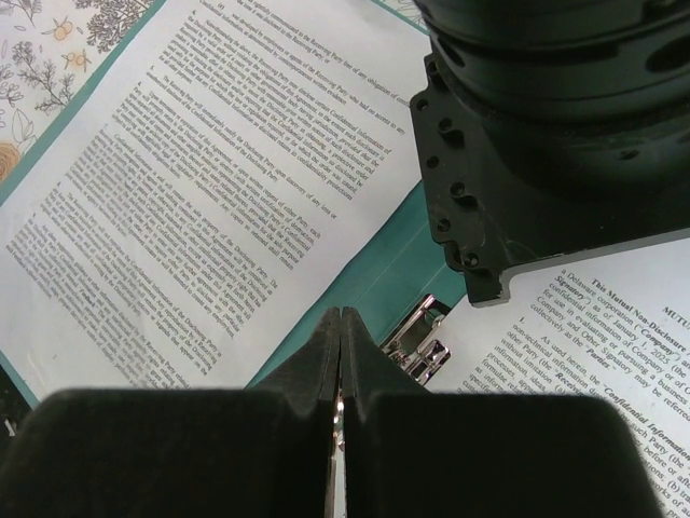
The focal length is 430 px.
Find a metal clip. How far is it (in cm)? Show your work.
Location: (411, 345)
Edge pixels: (404, 319), (448, 358)
Size in pixels = sqrt((448 - 404)**2 + (358 - 319)**2) = 59 px
Actual size ~ 2.8 cm
Distance = focal length * actual size / size in pixels = 430 * 2.8 / 59 = 20.4 cm
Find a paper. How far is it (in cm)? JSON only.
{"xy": [238, 155], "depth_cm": 24.5}
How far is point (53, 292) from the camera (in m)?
0.257
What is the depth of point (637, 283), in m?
0.189
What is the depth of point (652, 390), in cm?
18.2
